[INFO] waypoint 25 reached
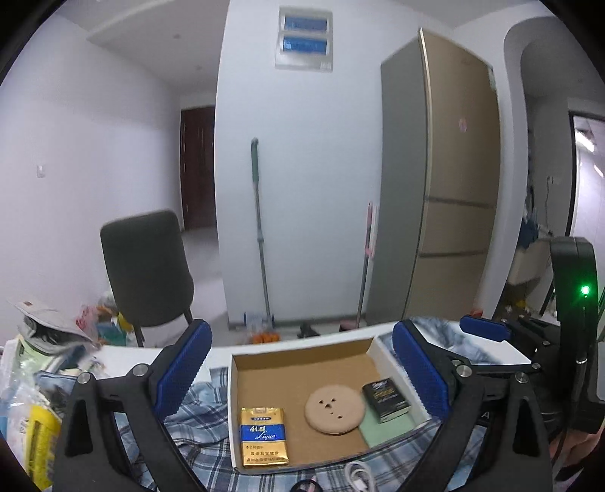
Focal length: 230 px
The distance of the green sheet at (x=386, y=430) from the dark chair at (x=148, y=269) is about 95.7 cm.
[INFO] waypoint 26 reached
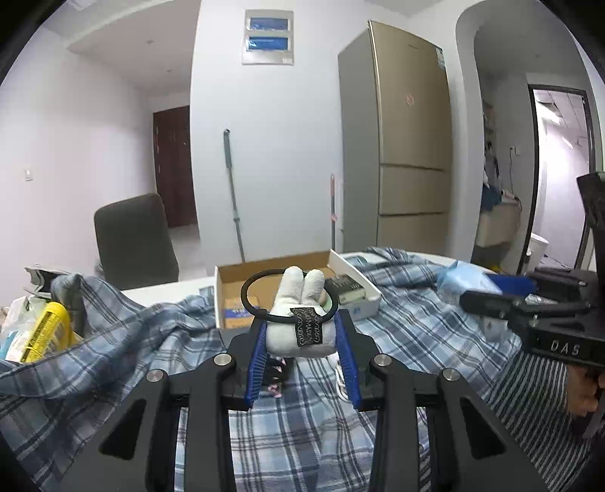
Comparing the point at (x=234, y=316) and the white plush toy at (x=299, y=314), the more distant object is the point at (x=234, y=316).
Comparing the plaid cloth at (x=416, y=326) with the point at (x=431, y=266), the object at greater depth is the point at (x=431, y=266).
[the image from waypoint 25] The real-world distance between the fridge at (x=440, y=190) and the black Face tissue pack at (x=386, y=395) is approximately 87.3 cm.
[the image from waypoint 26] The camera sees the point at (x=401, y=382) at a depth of 6.4 cm.
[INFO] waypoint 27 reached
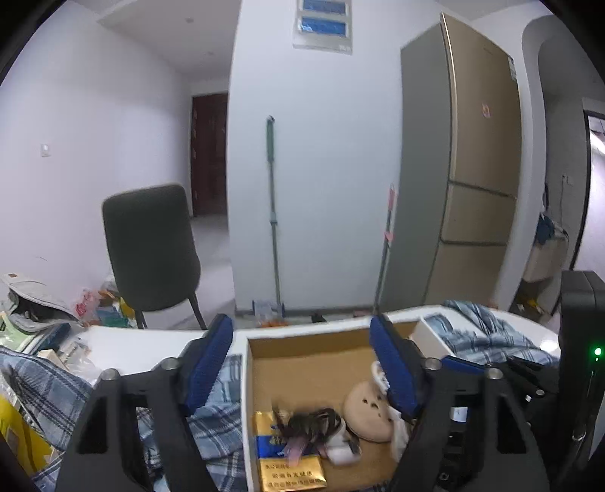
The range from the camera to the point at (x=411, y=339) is 29.9 cm.
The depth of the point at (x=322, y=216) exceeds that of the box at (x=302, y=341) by 100.5 cm.
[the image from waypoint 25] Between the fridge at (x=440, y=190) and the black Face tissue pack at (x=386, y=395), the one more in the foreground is the black Face tissue pack.
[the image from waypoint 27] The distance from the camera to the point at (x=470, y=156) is 69.3 cm.
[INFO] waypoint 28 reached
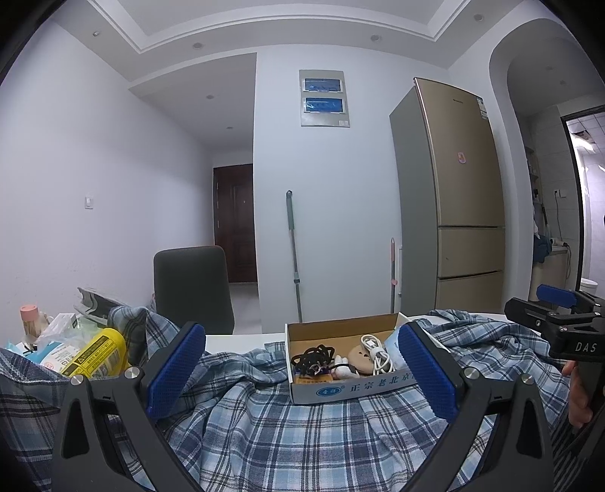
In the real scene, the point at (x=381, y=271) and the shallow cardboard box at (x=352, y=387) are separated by 131.0 cm, point to point.
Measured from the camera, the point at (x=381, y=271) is 148.3 cm away.
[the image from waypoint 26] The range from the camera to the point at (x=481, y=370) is 20.2 cm.
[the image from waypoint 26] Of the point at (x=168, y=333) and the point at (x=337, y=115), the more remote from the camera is the point at (x=337, y=115).
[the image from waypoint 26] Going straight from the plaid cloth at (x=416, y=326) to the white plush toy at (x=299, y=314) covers 28.5 cm.
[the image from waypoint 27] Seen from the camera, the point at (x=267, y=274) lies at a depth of 138.5 cm.
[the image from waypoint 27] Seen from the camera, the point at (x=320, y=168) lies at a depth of 116.9 cm.
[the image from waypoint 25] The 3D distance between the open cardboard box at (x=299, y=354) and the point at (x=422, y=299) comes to 91.3 cm.
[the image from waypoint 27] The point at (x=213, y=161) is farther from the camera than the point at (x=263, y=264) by 206.7 cm.
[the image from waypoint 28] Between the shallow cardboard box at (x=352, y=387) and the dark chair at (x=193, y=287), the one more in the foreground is the shallow cardboard box.
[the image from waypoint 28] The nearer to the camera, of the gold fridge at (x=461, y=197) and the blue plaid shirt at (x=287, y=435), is the blue plaid shirt.
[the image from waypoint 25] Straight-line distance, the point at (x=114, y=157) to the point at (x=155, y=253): 179.1 cm.
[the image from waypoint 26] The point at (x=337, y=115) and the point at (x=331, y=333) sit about 155.2 cm from each other.
